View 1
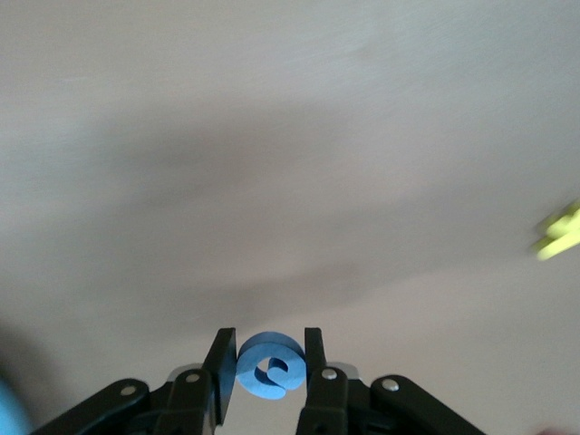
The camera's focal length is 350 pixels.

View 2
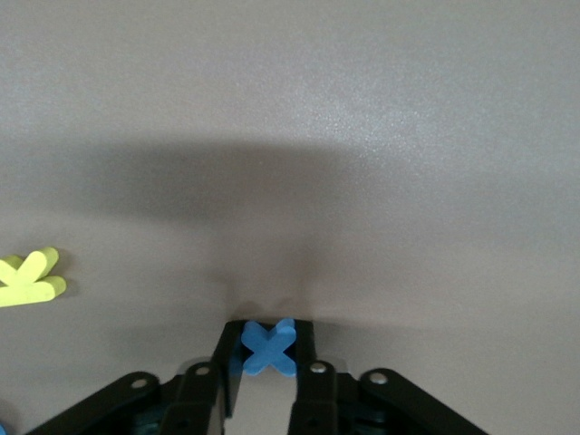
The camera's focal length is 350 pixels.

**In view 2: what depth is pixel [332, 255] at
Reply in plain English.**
I'd estimate 5.8 inches.

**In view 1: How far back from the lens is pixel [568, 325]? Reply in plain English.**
The camera is 9.3 inches from pixel [568, 325].

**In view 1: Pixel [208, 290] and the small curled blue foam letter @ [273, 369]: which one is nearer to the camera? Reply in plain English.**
The small curled blue foam letter @ [273, 369] is nearer the lens.

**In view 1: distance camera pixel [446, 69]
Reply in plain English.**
Roughly 7.2 inches.

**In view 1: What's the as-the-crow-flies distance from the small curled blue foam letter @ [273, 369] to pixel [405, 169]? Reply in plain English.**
Best guess: 5.0 inches.

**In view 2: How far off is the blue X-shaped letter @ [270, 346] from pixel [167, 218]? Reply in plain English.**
It's about 2.7 inches.

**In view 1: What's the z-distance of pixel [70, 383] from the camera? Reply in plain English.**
9.2 inches or so.

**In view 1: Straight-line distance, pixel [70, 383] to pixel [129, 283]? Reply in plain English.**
Looks like 3.5 inches.

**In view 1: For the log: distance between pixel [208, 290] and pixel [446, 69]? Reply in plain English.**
The distance is about 7.2 inches.

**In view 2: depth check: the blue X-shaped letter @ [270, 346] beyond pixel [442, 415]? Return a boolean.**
True

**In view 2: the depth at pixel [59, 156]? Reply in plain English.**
Approximately 5.6 inches.

